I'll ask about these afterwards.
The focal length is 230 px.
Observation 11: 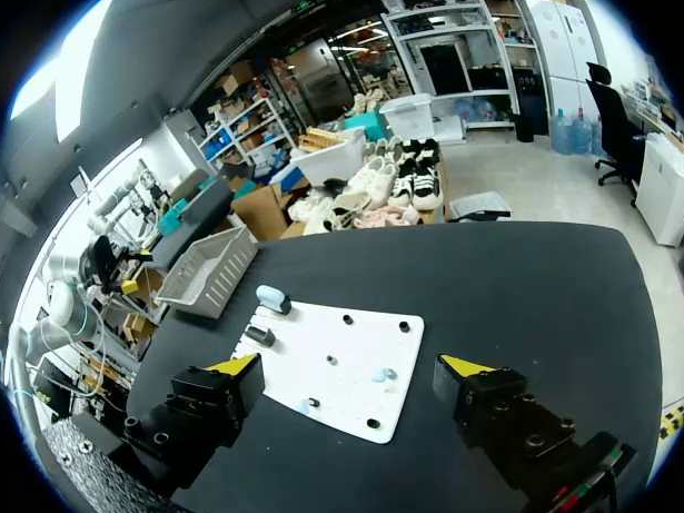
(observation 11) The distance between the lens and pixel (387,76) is 3.85 meters.
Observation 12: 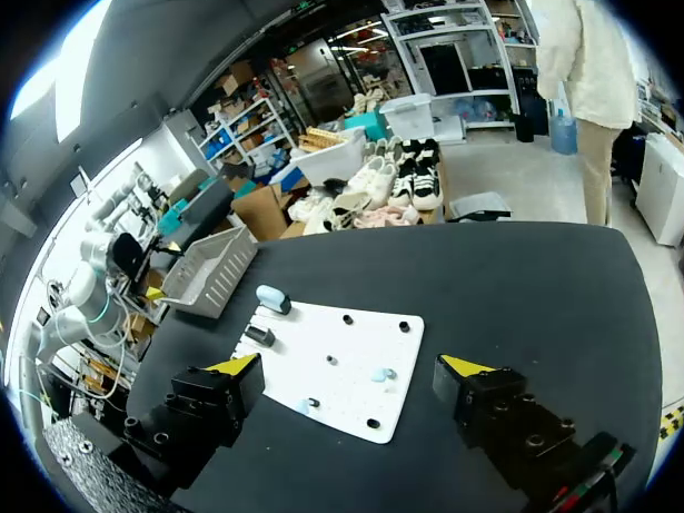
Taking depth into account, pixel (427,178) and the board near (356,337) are 0.73 meters apart.
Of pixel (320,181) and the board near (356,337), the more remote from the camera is pixel (320,181).
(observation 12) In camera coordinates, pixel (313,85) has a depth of 3.14 meters.
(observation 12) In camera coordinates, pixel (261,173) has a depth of 3.42 meters.
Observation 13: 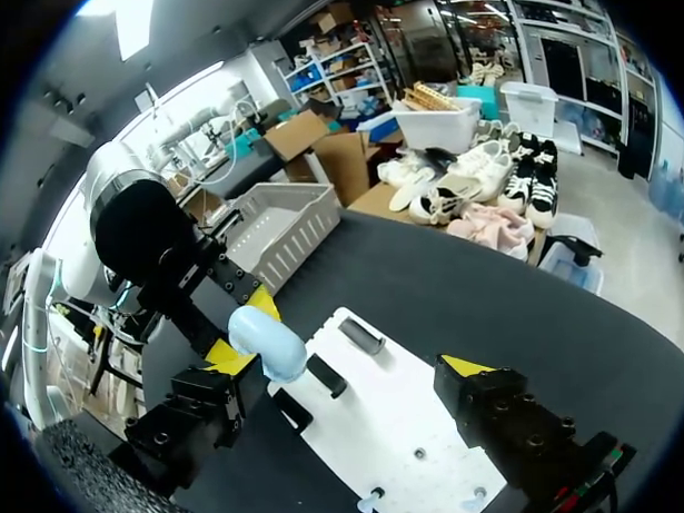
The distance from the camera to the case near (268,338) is 0.12 meters.
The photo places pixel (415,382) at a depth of 0.21 meters.
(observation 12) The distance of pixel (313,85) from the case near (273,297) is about 4.08 meters.
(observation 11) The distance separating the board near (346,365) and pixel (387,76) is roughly 5.45 meters.
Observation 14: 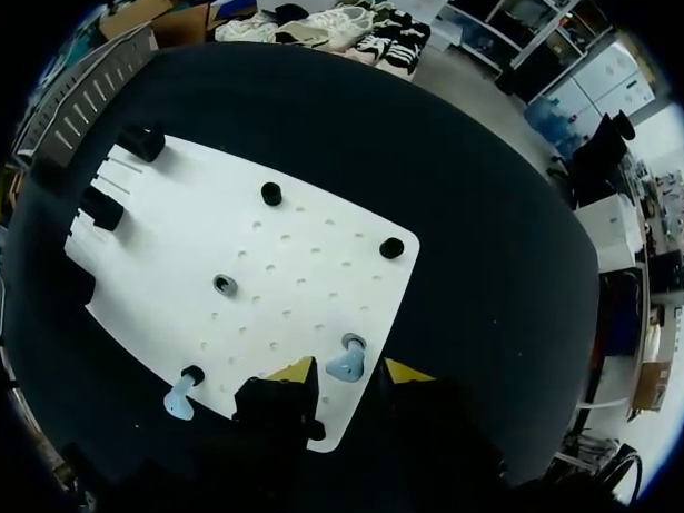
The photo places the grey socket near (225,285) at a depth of 0.12 meters.
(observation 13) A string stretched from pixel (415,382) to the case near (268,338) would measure 0.17 meters.
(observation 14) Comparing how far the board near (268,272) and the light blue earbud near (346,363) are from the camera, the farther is the board.
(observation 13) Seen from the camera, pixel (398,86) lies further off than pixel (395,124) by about 0.64 meters.
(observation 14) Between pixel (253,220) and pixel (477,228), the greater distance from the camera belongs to pixel (477,228).
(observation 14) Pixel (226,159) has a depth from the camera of 0.14 meters.
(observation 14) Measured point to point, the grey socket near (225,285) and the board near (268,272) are 0.03 meters apart.
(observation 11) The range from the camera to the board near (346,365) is 0.27 meters.
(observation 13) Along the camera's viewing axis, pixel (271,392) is 0.27 meters out.
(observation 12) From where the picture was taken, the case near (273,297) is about 0.34 meters away.
